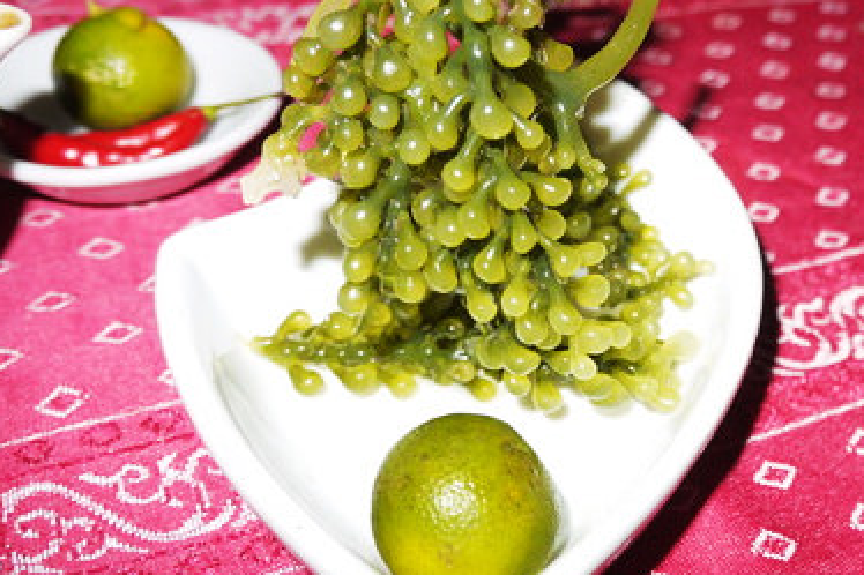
Q1. What's the spatial distance between the red chili pepper at (x=107, y=142) and the white plate at (x=359, y=430)?
A1. Around 0.100 m

